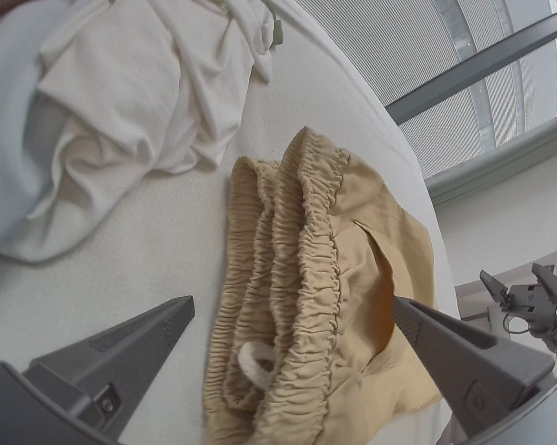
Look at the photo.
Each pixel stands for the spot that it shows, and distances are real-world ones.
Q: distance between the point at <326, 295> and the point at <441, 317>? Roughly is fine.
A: 5 cm
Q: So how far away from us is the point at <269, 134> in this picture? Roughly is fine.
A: 16 cm
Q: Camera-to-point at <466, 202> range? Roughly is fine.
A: 147 cm
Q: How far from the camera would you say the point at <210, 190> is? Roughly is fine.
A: 12 cm
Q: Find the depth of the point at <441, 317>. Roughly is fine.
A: 6 cm
